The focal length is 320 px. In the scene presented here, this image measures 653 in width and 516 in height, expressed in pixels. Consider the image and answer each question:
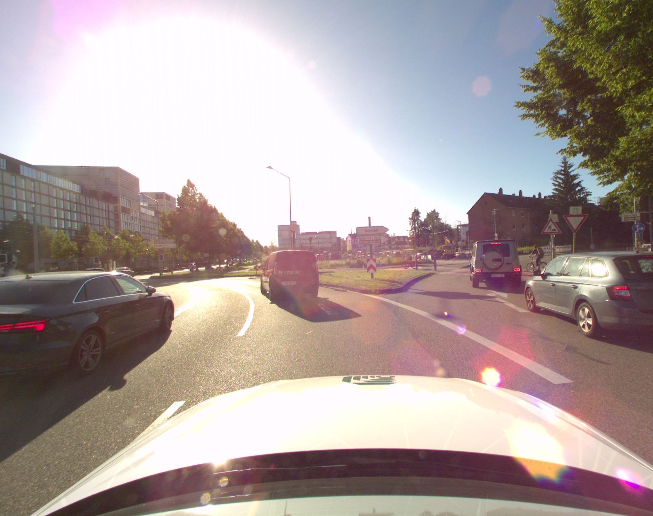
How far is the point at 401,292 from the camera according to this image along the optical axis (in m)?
12.0

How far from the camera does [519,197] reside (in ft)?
224

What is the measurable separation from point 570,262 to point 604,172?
7492 millimetres

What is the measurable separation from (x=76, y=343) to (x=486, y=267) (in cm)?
1228

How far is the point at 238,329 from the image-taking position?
7.09 metres

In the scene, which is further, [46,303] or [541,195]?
[541,195]

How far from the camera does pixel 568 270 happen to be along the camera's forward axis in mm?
5853

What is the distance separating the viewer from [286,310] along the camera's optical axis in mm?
9133

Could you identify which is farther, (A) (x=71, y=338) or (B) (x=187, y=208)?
(B) (x=187, y=208)

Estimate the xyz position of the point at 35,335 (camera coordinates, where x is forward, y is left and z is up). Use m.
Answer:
(4.04, 3.20, -0.85)

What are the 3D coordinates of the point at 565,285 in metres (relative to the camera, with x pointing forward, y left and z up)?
(5.63, -4.54, -0.53)

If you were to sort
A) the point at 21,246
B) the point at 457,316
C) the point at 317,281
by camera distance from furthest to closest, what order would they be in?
the point at 21,246 > the point at 317,281 > the point at 457,316

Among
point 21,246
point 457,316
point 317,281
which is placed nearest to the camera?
point 457,316

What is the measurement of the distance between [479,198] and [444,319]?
224 ft

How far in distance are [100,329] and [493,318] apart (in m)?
7.06

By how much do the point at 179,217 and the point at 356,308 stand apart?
4868 centimetres

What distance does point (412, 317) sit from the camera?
7.25m

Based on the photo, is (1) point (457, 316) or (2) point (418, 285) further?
(2) point (418, 285)

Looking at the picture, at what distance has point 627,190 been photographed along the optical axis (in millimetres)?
9388

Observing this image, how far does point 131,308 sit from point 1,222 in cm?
10552

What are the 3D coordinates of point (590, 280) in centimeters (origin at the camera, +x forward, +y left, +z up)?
(486, -438, -37)

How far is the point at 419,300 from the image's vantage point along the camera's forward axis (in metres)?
9.87

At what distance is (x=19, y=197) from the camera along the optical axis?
89561 mm
